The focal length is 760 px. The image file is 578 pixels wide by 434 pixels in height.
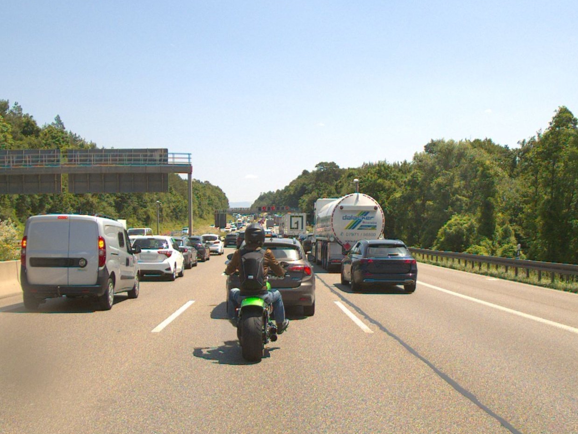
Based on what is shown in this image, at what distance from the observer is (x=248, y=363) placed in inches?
358

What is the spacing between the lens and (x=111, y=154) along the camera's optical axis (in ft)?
237

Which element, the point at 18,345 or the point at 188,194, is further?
the point at 188,194

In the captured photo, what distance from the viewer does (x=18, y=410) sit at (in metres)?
6.55

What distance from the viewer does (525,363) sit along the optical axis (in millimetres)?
9409

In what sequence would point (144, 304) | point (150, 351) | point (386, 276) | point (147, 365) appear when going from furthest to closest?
point (386, 276) → point (144, 304) → point (150, 351) → point (147, 365)

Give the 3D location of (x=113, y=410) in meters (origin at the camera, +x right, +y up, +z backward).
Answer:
(-1.57, -1.64, -6.71)

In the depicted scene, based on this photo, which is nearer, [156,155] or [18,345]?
[18,345]

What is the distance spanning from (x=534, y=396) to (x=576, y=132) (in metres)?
40.7

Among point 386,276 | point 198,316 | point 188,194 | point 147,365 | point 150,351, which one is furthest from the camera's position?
point 188,194

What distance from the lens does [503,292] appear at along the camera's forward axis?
22.1 metres

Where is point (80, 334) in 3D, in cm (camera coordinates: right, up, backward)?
(-322, -174, -1164)

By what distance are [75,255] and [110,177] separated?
59.3m

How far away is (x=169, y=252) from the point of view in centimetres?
2564

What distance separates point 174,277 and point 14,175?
50.6m

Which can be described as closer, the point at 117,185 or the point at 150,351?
the point at 150,351

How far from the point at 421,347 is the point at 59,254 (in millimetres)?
7819

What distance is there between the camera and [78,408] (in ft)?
22.0

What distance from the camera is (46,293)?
48.8 ft

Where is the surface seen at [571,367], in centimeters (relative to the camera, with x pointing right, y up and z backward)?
(344, -174, -914)

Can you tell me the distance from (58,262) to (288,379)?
8189 mm

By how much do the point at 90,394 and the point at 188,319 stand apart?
6862 millimetres

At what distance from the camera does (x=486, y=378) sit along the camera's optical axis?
27.0 ft
